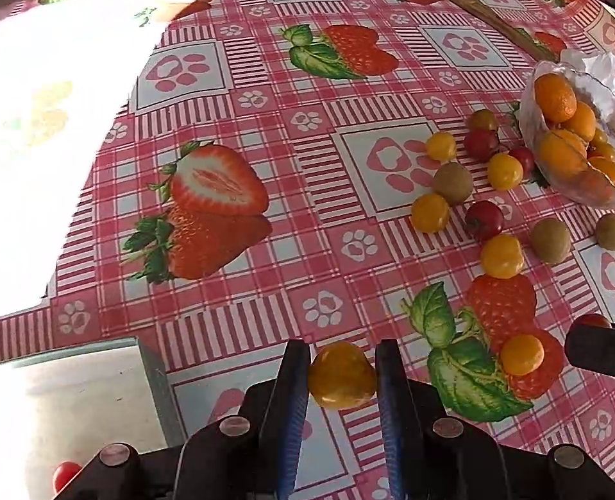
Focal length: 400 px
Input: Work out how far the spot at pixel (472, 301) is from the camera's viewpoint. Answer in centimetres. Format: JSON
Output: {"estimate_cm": 19.7}
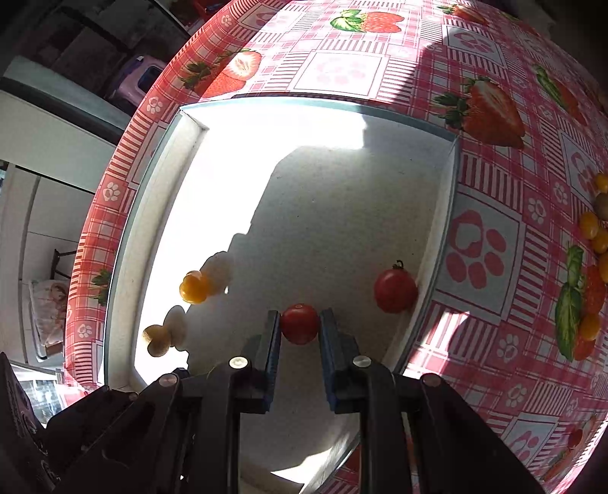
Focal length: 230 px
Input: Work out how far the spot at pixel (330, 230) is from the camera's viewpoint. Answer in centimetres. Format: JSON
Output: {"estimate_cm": 13.3}
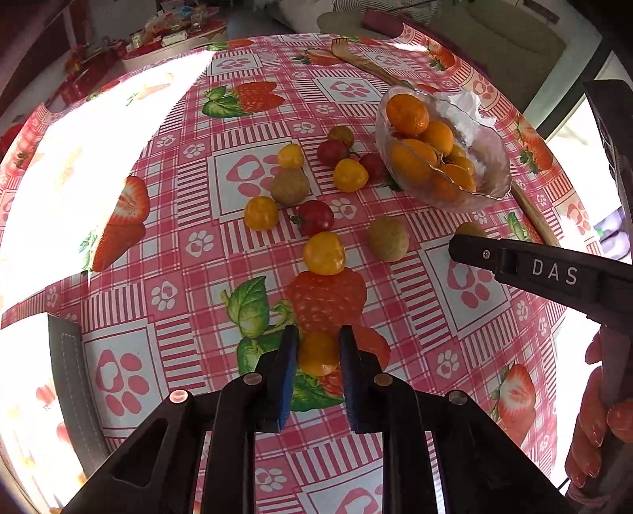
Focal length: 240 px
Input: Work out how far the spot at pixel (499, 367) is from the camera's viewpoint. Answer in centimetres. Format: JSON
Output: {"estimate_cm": 13.5}
